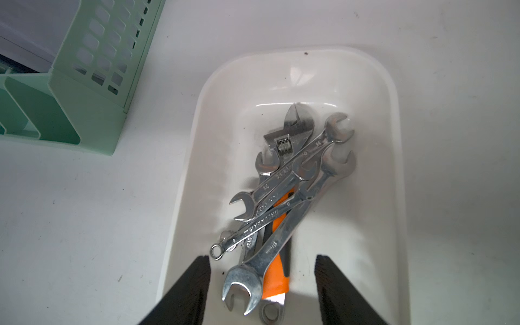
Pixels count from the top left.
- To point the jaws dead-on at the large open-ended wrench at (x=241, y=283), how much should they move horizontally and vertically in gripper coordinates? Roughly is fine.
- Aligning the claw with the large open-ended wrench at (x=241, y=283) in the gripper's own frame takes 2 cm left and 8 cm down.
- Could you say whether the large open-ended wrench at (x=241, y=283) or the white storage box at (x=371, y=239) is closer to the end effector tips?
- closer: the large open-ended wrench
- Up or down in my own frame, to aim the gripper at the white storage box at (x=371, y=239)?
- To aim directly at the white storage box at (x=371, y=239), the end effector must shift, in its own frame, down.
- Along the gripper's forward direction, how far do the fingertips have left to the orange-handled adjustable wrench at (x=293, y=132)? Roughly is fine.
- 13 cm from the fingertips.
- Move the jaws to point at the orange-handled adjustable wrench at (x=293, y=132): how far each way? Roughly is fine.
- 3 cm right and 3 cm up in the gripper's own frame.
